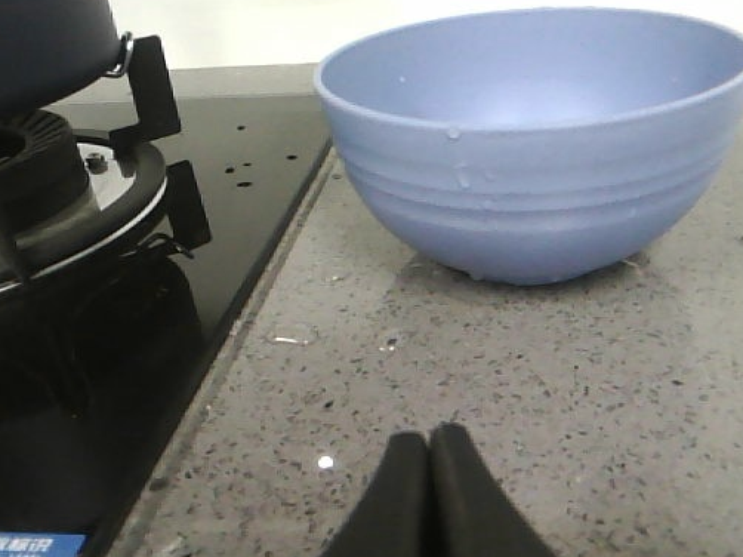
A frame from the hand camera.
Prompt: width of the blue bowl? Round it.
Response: roughly 12cm

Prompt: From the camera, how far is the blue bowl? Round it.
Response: roughly 19cm

